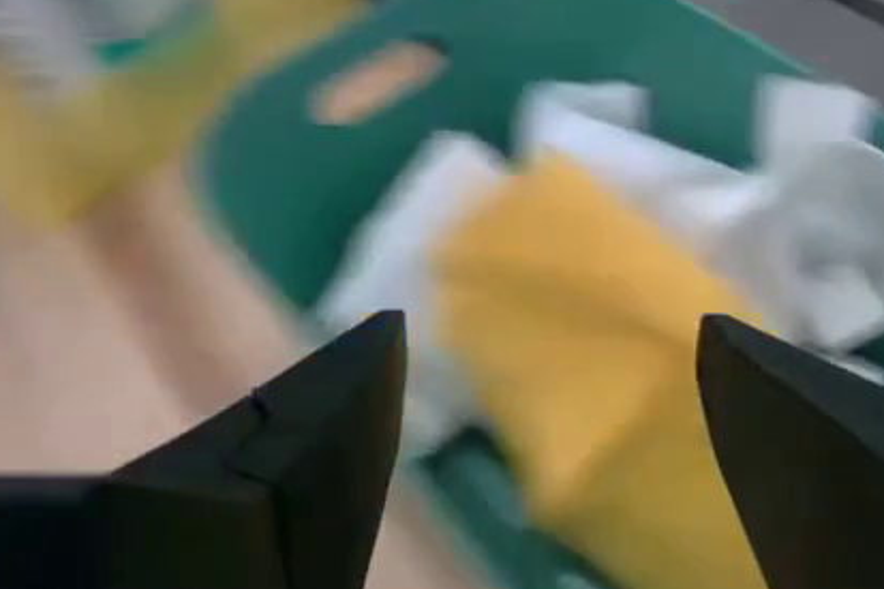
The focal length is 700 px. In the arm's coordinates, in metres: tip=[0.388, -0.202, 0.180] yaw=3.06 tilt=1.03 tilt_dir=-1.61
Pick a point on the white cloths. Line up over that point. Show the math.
White cloths: pixel (829, 198)
Where the gripper would land: (553, 586)
Error right in the image ≈ 0.096 m
Error up in the image ≈ 0.096 m
Image right, in the arm's axes = (cos(yaw), sin(yaw)) = (cos(3.06), sin(3.06)) = (-0.997, 0.082)
Image up, in the arm's axes = (-sin(yaw), cos(yaw)) = (-0.082, -0.997)
Move = error right × image right + error up × image up = 0.096 × (-0.997, 0.082) + 0.096 × (-0.082, -0.997) = (-0.104, -0.088) m
Goal = tip + move = (0.388, -0.202) + (-0.104, -0.088) = (0.284, -0.290) m
Length of the move = √((-0.104)² + (-0.088)²) = 0.136 m
Lined up before the move (within 0.02 m)? 0.136 ≥ 0.02, so no
